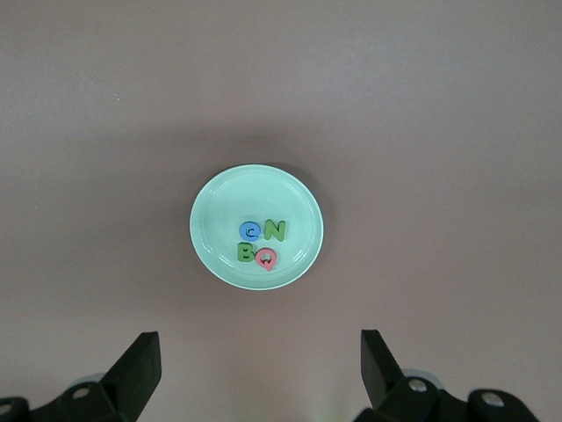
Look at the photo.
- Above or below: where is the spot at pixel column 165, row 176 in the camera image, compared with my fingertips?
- The spot at pixel column 165, row 176 appears above the fingertips in the camera image.
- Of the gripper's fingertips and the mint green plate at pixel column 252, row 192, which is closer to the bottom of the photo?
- The gripper's fingertips are nearer the bottom of the photo than the mint green plate at pixel column 252, row 192.
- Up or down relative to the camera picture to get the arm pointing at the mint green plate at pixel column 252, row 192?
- The answer is up.
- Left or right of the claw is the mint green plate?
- Looks like left.
